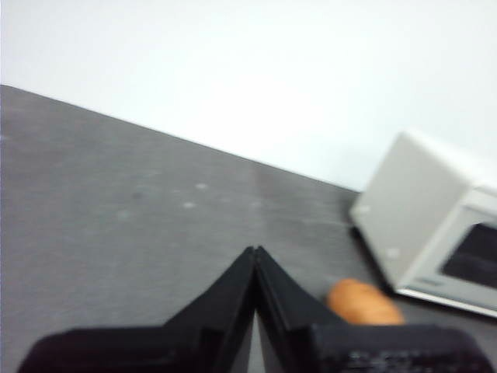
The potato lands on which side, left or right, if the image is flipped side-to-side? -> left
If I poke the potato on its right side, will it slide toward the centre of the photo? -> yes
